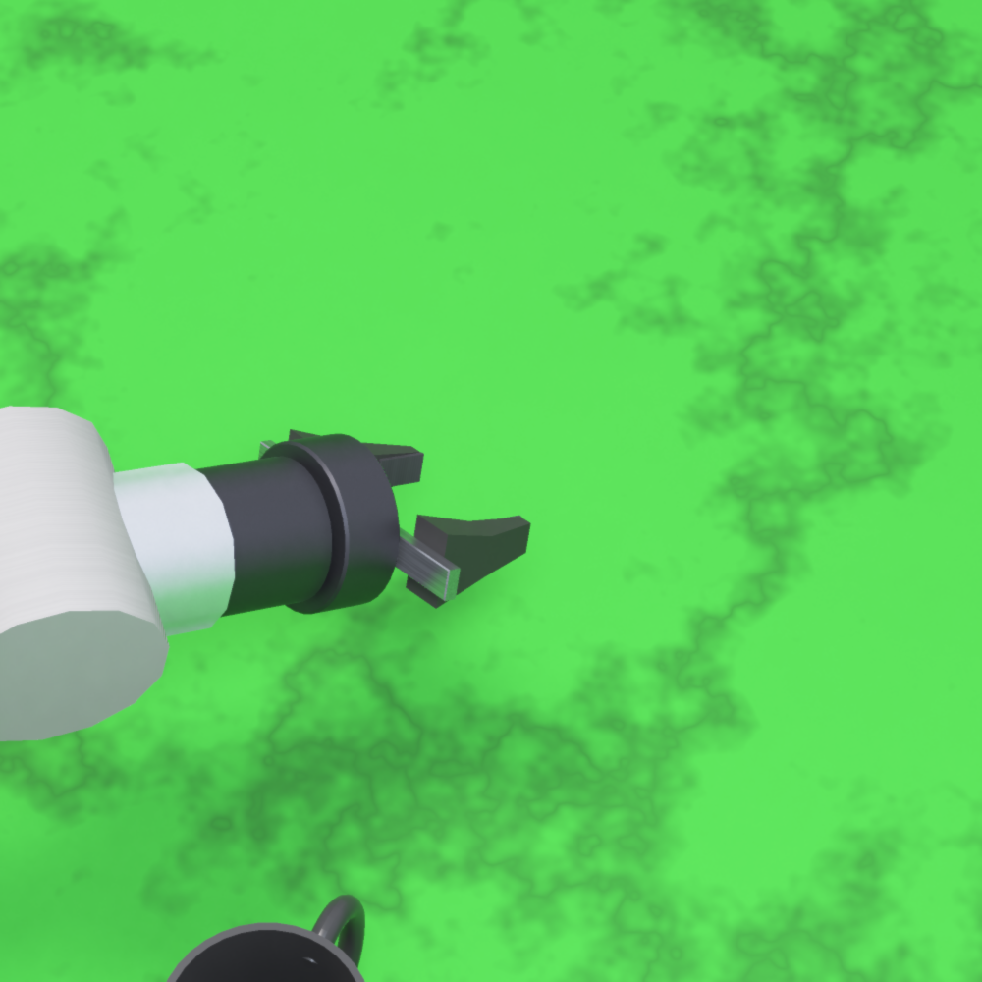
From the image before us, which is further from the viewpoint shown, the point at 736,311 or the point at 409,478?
the point at 736,311

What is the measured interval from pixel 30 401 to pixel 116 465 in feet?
0.17

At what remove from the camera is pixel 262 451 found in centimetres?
129.9

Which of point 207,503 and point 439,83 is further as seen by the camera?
point 439,83

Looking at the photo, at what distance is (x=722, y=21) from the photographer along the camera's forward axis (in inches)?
61.89

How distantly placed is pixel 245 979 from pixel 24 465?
0.21 meters

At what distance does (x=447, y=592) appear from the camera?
1217 millimetres

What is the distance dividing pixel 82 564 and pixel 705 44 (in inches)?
21.90

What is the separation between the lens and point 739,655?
1373 millimetres

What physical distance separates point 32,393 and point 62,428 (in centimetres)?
28.2

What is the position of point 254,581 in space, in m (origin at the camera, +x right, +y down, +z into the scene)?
(-0.088, 0.034, 1.202)

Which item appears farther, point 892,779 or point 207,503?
point 892,779

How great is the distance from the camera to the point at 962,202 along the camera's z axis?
1.51 meters

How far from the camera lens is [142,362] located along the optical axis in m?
1.45

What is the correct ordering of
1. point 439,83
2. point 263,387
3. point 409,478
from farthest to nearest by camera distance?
point 439,83
point 263,387
point 409,478

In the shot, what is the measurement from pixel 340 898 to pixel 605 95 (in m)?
0.49

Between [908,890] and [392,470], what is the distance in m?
0.27

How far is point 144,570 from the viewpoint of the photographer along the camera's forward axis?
1163 millimetres

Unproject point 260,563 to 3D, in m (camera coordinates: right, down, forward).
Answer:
(-0.086, 0.027, 1.200)

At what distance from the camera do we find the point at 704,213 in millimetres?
1505

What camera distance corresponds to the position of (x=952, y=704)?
1.36m

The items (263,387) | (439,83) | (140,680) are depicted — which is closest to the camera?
(140,680)

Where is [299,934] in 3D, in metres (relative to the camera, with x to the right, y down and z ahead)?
(-0.070, 0.162, 1.175)
